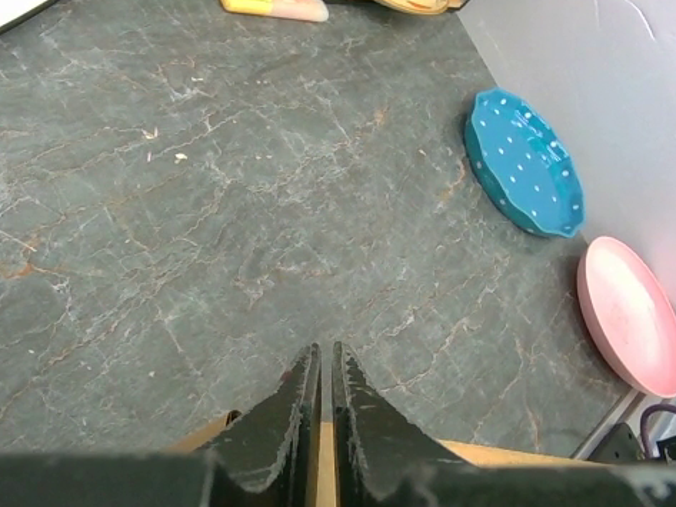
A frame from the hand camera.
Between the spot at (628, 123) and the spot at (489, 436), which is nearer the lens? It's the spot at (489, 436).
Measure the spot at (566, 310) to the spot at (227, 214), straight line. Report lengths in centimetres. They're about 40.4 centimetres apart.
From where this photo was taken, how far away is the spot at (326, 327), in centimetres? Roughly 40.0 centimetres from the viewpoint.
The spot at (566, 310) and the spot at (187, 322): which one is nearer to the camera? The spot at (187, 322) is closest.
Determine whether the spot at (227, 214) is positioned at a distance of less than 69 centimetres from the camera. Yep
